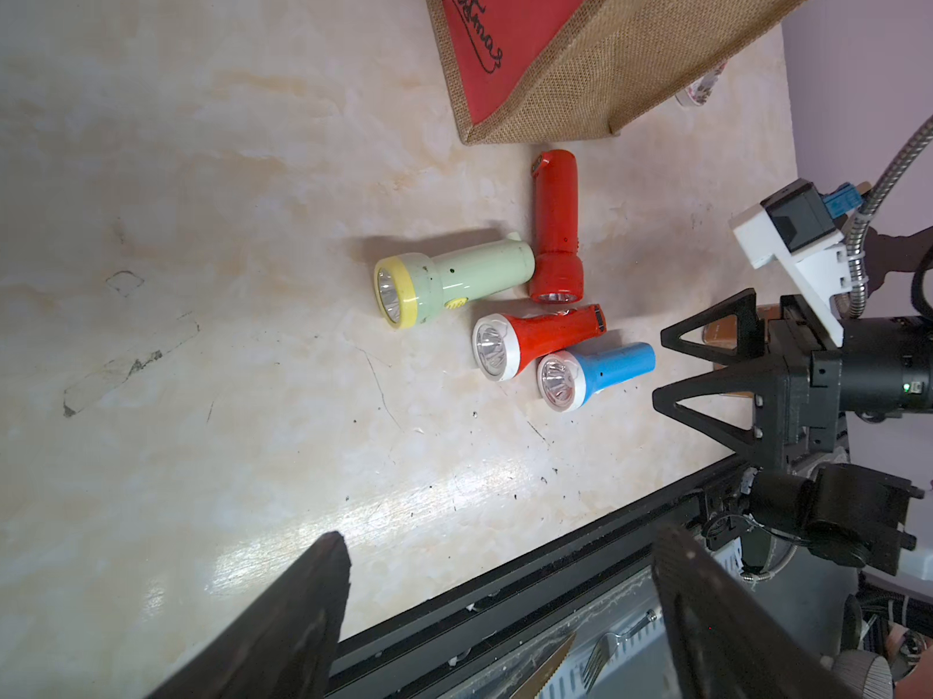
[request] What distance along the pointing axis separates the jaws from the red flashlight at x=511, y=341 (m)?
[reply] Roughly 0.184 m ahead of the tips.
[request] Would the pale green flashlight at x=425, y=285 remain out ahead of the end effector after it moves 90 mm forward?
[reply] yes
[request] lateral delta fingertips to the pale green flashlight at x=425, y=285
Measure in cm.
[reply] Close to 4.6 cm to the left.
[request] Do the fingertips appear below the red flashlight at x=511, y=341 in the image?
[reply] Yes.
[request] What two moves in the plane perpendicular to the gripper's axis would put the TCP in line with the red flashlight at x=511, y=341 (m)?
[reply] Go 0.010 m to the right and 0.040 m down.
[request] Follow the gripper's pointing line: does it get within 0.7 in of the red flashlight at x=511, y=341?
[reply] no
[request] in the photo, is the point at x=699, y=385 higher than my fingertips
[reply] Yes.
